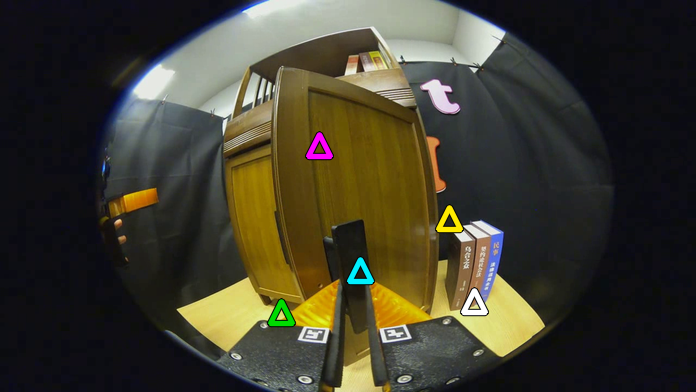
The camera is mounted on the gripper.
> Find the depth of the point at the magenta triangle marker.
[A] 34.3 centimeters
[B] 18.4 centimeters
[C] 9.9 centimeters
[B] 18.4 centimeters
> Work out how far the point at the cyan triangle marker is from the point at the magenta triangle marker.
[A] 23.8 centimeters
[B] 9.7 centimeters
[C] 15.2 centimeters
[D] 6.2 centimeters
[C] 15.2 centimeters
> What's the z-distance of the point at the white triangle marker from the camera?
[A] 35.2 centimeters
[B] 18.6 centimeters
[A] 35.2 centimeters
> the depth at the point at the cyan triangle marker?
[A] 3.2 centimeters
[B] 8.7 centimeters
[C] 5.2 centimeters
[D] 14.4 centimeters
[D] 14.4 centimeters
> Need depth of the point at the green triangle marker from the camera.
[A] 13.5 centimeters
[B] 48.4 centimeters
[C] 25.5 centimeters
[B] 48.4 centimeters
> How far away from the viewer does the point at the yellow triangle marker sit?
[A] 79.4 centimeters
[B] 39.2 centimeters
[A] 79.4 centimeters
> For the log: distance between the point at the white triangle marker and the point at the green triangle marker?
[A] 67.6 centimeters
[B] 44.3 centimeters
[A] 67.6 centimeters
